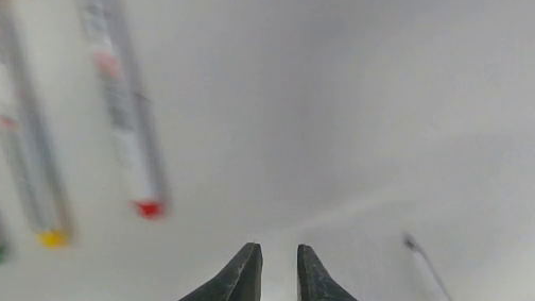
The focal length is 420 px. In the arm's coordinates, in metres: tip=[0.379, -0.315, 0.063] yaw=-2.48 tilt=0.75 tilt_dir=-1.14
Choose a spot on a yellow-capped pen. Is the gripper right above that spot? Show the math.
Yellow-capped pen: at (13, 109)
Where the gripper would land: (278, 227)
Error right in the image ≈ -0.109 m
Error up in the image ≈ 0.053 m
Image right, in the arm's axes = (cos(yaw), sin(yaw)) = (cos(-2.48), sin(-2.48)) = (-0.789, -0.614)
Image up, in the arm's axes = (-sin(yaw), cos(yaw)) = (0.614, -0.789)
Move = error right × image right + error up × image up = -0.109 × (-0.789, -0.614) + 0.053 × (0.614, -0.789) = (0.119, 0.025) m
New position = tip + move = (0.379, -0.315) + (0.119, 0.025) = (0.498, -0.290) m
Length of the move = √(0.119² + 0.025²) = 0.122 m
Lined up (within 0.02 m)? 0.122 ≥ 0.02, so no
